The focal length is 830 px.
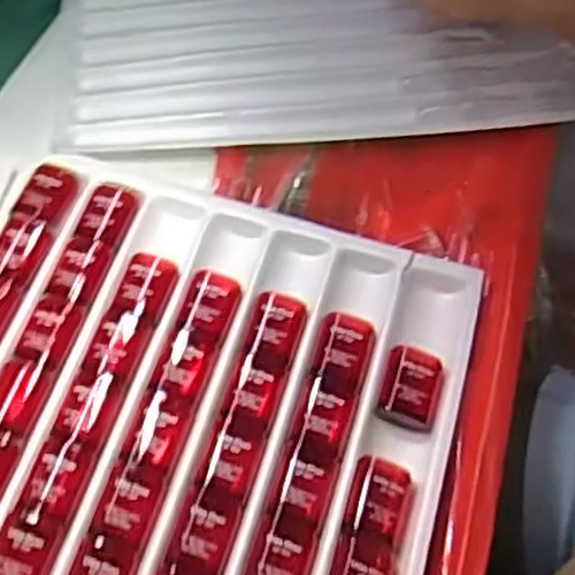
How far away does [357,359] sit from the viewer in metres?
0.478

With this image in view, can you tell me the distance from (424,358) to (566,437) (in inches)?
4.81

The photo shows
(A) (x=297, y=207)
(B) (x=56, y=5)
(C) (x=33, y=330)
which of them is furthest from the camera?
(B) (x=56, y=5)

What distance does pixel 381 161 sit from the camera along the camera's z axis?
0.554m

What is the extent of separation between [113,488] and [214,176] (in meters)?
0.228

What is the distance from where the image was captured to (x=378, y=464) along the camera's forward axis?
442 mm

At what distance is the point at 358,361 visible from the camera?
478mm

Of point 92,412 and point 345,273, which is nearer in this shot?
point 92,412

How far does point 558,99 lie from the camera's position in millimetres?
563

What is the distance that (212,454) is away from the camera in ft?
1.479

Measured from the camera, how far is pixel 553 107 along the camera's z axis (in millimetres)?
561

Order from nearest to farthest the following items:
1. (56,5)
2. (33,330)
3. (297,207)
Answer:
(33,330) → (297,207) → (56,5)

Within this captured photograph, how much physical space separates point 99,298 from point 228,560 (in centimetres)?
17.0

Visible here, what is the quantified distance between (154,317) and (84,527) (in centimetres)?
12.4

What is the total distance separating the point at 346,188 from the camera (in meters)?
0.553

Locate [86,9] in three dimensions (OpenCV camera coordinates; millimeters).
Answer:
(-154, -213, 616)

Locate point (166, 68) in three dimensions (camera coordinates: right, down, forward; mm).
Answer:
(-89, -161, 594)

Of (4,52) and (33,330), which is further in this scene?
(4,52)

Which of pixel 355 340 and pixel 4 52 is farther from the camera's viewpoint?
pixel 4 52

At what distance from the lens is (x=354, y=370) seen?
0.476m

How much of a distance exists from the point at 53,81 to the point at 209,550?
346 millimetres

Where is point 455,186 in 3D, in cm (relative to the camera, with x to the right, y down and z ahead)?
(11.3, -6.8, 55.8)

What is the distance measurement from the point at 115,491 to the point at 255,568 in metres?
0.083
